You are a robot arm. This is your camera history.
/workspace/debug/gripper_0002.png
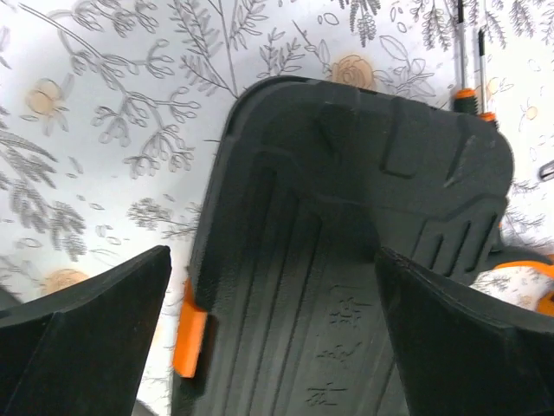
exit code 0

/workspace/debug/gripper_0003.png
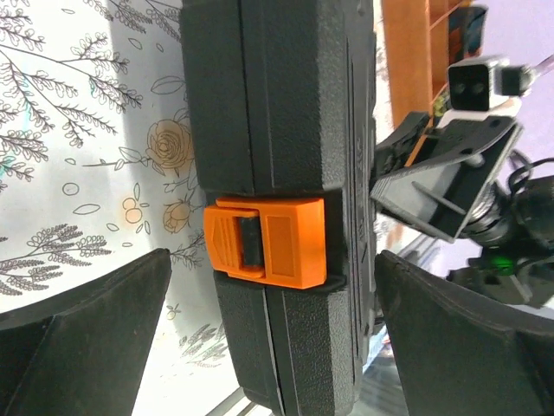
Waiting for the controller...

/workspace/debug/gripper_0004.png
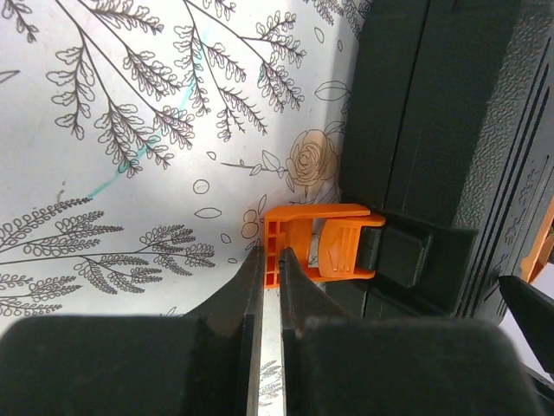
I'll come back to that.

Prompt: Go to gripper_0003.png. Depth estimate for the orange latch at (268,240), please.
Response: The range from the camera to the orange latch at (268,240) is 13.7 centimeters.

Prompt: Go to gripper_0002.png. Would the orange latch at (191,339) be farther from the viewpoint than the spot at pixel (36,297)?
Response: no

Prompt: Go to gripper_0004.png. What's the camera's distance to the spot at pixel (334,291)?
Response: The spot at pixel (334,291) is at a depth of 18.0 centimeters.

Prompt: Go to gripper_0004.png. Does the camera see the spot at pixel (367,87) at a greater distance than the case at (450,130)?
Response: yes

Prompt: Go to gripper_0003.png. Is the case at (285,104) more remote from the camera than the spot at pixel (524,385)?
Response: yes

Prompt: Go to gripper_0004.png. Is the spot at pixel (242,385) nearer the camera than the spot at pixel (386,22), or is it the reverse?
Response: Comparing the spot at pixel (242,385) with the spot at pixel (386,22), the nearer to the camera is the spot at pixel (242,385).

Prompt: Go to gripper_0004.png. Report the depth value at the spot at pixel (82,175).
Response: The camera sees the spot at pixel (82,175) at a depth of 9.3 centimeters.

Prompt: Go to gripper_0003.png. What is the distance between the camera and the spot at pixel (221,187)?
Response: The estimated depth of the spot at pixel (221,187) from the camera is 14.2 centimeters.

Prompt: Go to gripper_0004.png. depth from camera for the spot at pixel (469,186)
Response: Relative to the camera, the spot at pixel (469,186) sits at a depth of 11.4 centimeters.

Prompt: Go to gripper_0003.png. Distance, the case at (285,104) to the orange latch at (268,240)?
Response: Going straight from the case at (285,104) to the orange latch at (268,240) covers 5.3 centimeters.

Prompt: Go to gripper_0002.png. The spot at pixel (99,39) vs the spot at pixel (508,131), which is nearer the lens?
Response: Between the spot at pixel (508,131) and the spot at pixel (99,39), the nearer to the camera turns out to be the spot at pixel (99,39).

